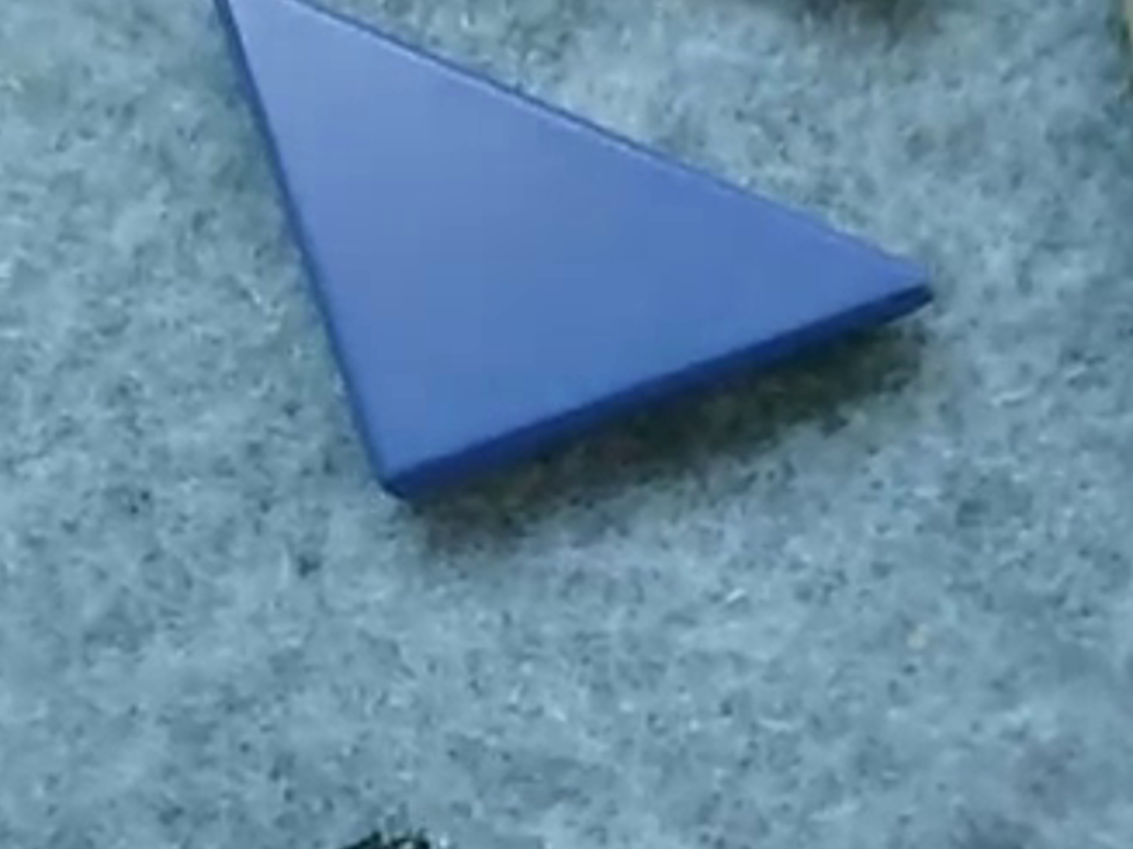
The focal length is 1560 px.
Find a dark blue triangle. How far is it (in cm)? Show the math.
Pixel: (517, 251)
Endpoints: (411, 498), (576, 116)
Span in pixels = √((576 - 411)² + (498 - 116)²) = 416 px
True span ≈ 3.3 cm
Distance from the camera = focal length × true span / span in pixels = 1560 × 3.3 / 416 = 12.4 cm
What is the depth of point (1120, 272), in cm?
12.8
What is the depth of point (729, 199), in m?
0.12
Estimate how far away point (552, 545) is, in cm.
13.2
